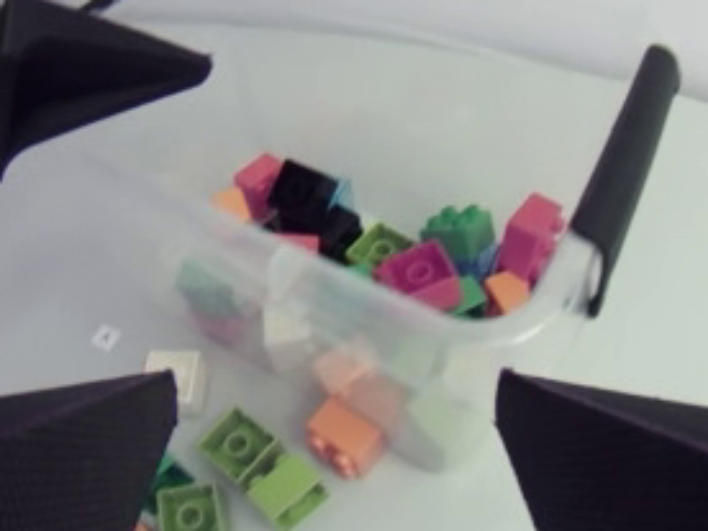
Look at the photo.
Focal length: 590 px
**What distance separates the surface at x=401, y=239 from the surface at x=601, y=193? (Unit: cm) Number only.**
21.0

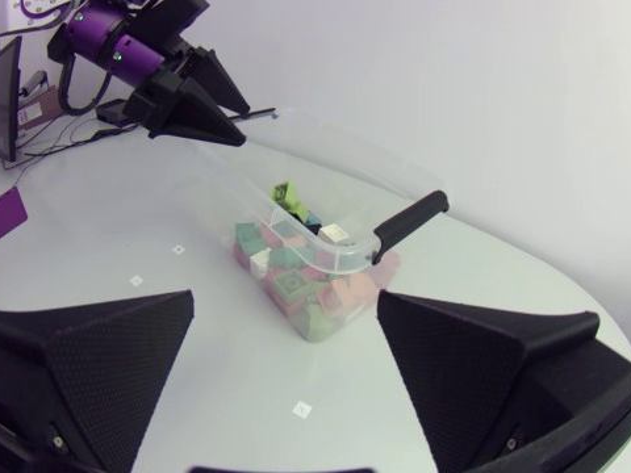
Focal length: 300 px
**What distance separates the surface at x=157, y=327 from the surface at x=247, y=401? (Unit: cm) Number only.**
24.8

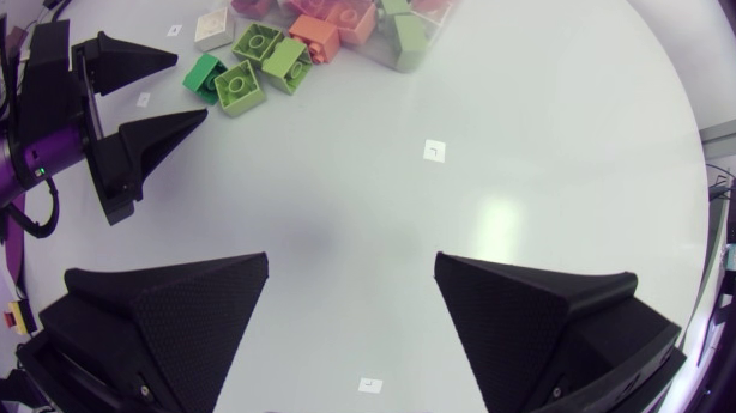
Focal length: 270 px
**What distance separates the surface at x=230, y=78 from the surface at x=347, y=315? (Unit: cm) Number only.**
20.2

